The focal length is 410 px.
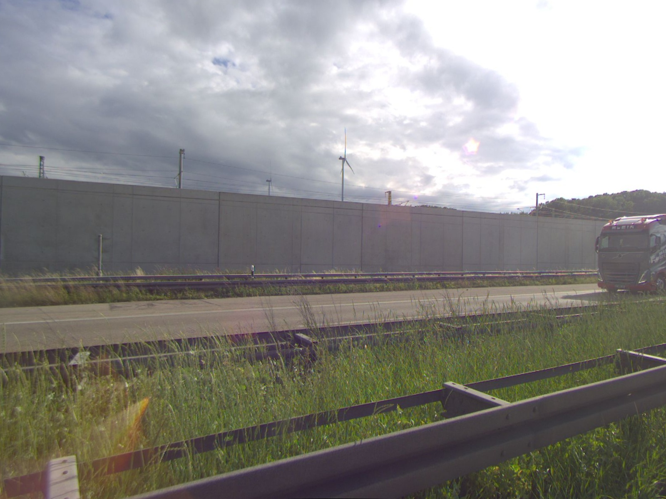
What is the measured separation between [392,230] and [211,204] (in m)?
13.3

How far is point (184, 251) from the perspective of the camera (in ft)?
76.1

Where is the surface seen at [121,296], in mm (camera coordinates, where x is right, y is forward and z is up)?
(-8195, 15997, -1749)

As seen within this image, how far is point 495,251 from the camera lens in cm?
3609

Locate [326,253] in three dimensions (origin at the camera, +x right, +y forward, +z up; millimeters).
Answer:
(-445, 27693, -276)

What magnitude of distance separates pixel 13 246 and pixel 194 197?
8586 millimetres

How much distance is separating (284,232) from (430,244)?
12.5 m

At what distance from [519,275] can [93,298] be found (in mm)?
25262

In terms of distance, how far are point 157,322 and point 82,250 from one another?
1424cm

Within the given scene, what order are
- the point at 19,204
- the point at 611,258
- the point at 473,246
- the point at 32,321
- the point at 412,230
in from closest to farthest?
the point at 32,321 < the point at 19,204 < the point at 611,258 < the point at 412,230 < the point at 473,246

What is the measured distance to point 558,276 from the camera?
3023cm

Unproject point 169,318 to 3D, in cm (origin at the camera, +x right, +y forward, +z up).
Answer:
(-409, 1031, -167)

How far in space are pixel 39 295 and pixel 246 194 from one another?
12411 millimetres

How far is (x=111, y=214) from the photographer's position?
21450mm

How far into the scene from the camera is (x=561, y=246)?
41.1 metres

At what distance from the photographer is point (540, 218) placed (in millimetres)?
39340

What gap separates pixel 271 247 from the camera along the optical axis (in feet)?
84.4

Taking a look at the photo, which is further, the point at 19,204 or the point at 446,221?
the point at 446,221

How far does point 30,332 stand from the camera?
26.9 feet

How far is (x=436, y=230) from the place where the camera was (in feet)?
107

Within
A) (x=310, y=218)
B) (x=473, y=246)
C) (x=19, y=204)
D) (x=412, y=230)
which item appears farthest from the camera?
(x=473, y=246)

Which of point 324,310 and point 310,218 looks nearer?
point 324,310

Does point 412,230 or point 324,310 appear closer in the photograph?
point 324,310
